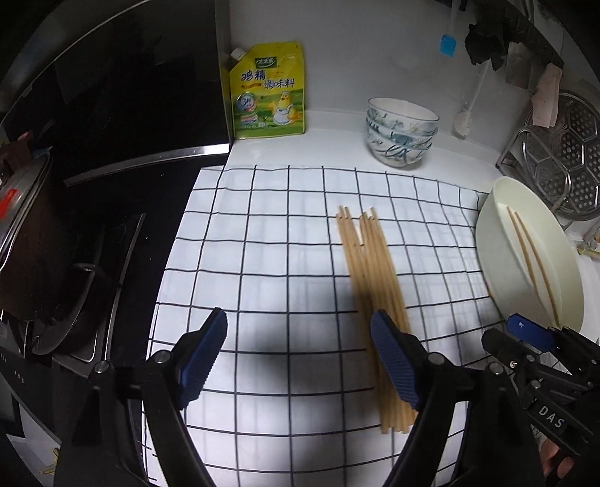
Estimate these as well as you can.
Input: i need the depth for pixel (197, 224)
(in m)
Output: approximately 0.248 m
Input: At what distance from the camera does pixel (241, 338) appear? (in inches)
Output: approximately 7.6 in
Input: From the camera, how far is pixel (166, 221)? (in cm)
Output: approximately 26.2 cm
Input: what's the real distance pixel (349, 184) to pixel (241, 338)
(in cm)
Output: approximately 23.0 cm
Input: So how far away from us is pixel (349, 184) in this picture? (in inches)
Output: approximately 11.6 in
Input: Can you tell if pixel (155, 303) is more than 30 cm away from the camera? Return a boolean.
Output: false
